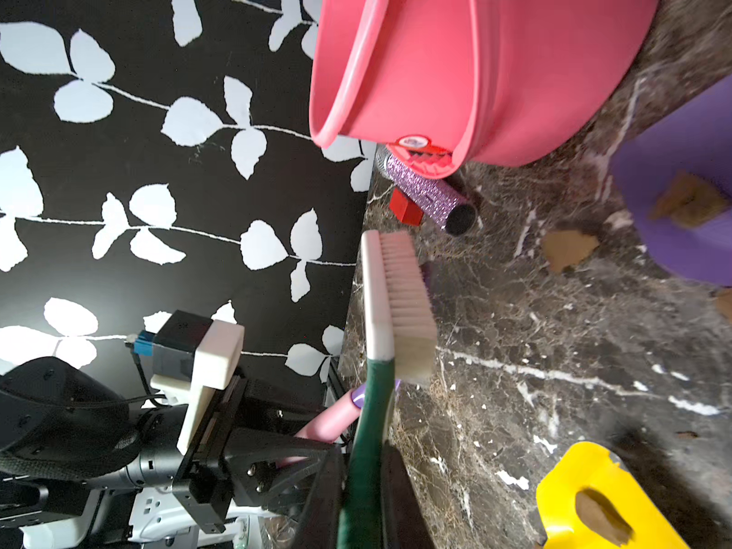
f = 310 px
how far is the pink bucket at pixel x=518, y=94 from the white brush at pixel x=400, y=304 in real life
A. 9.5 cm
B. 15.2 cm
Answer:
B.
Estimate the camera's range to the white brush at pixel x=400, y=304.
A. 7.2 cm
B. 4.2 cm
C. 12.5 cm
Answer:
C.
The spot at pixel x=300, y=83 and the pink bucket at pixel x=518, y=94: which is further from the camera?
A. the pink bucket at pixel x=518, y=94
B. the spot at pixel x=300, y=83
Answer:
B.
Is the spot at pixel x=481, y=517 farther from the camera than the spot at pixel x=18, y=263, or is it the other way around?
A. the spot at pixel x=18, y=263
B. the spot at pixel x=481, y=517
Answer:
A.
Tell me the distance from the viewpoint to the spot at pixel x=51, y=212.
A. 12.0 cm
B. 53.1 cm
C. 25.2 cm
D. 5.7 cm
Answer:
B.
